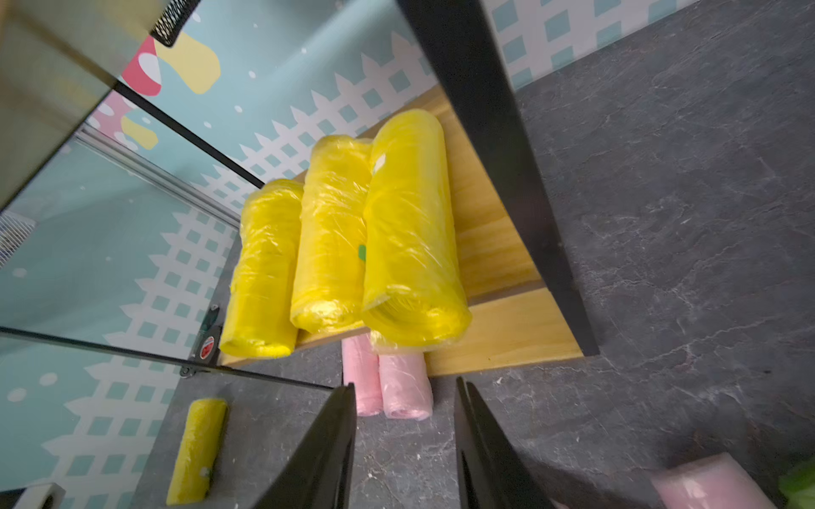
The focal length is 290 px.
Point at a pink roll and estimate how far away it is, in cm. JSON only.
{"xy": [403, 370], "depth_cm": 28.9}
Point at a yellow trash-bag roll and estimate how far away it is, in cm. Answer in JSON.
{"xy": [259, 329], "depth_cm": 19.1}
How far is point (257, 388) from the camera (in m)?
0.492
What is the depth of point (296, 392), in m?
0.436
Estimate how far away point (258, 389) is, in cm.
48.9
